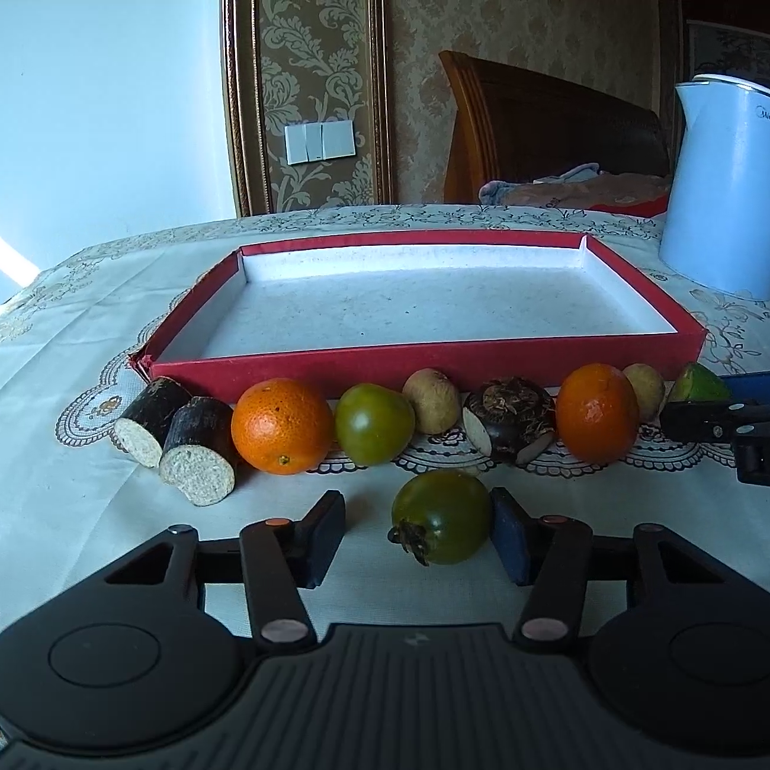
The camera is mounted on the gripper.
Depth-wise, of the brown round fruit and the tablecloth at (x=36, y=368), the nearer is the brown round fruit.
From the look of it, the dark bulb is 0.180 metres from the camera.
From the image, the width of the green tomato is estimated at 0.031 metres.
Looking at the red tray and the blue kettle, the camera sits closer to the red tray.
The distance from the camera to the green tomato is 0.128 metres.
